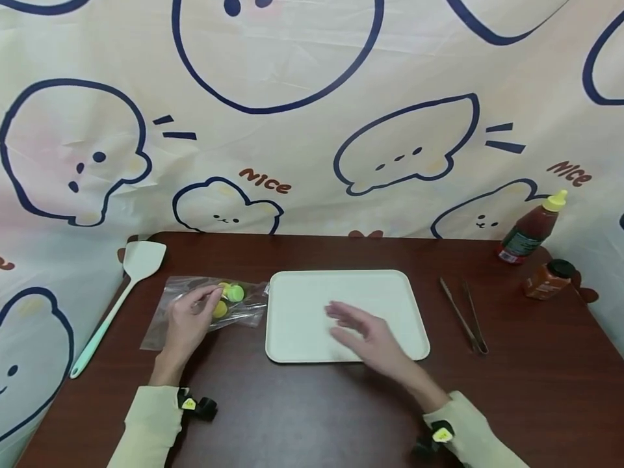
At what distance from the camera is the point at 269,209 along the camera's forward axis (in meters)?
0.689

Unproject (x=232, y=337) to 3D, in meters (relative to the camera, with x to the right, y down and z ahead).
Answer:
(-0.150, 0.218, 0.583)

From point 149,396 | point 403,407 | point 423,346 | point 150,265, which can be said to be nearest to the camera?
point 149,396

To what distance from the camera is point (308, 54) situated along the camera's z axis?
0.424m

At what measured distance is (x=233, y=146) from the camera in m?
0.554

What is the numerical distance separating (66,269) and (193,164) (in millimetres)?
300

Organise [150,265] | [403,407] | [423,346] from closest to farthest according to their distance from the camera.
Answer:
[403,407], [423,346], [150,265]

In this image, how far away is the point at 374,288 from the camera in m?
0.655

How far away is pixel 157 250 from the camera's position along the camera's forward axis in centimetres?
68.0

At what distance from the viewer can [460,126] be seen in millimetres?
579

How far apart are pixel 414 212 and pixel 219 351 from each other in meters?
0.531

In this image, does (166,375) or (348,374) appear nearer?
(166,375)

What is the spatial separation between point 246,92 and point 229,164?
162 millimetres

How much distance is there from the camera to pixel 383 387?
0.531 metres

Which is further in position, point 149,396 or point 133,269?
point 133,269

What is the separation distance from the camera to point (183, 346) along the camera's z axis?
0.489m

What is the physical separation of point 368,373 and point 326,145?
1.463 ft

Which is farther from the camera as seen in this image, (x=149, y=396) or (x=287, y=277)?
(x=287, y=277)

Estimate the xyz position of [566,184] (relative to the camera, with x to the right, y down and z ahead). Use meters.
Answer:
(0.530, -0.114, 0.661)

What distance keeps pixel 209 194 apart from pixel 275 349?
373mm

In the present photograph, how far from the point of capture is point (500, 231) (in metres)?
0.764

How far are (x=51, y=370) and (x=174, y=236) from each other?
0.401 m

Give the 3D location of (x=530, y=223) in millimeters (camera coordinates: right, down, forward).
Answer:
(461, -24, 668)
